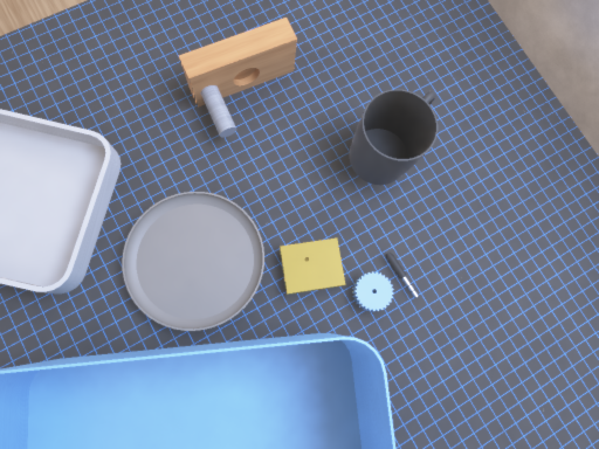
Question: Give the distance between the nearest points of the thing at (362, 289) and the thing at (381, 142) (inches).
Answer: ~4.5 inches

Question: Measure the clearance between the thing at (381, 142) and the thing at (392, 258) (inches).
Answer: ~3.5 inches

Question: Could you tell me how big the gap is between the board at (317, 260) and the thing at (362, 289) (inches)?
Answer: ~0.5 inches

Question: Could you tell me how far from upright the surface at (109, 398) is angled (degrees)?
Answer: ~90 degrees

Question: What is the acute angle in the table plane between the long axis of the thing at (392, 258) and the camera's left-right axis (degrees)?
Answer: ~58 degrees

